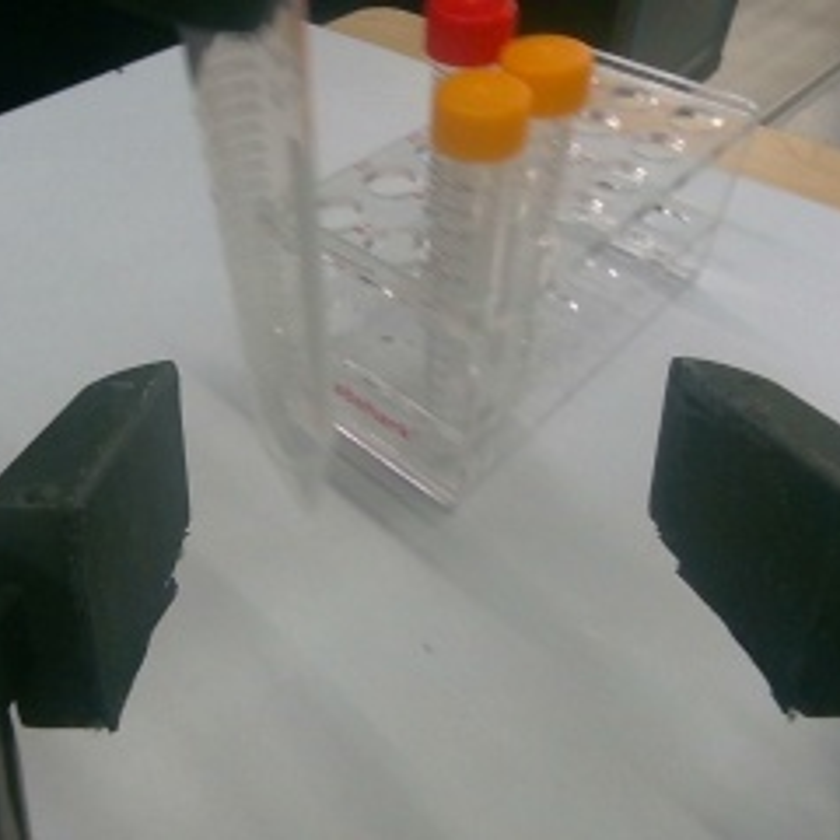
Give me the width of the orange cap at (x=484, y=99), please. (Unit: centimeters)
It measures about 1.8cm.
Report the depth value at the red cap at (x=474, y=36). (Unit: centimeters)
17.2cm.
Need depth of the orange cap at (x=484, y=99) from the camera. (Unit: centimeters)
It's 15.5cm away.
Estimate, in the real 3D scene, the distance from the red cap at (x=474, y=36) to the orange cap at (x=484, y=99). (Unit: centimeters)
I get 2.7cm.
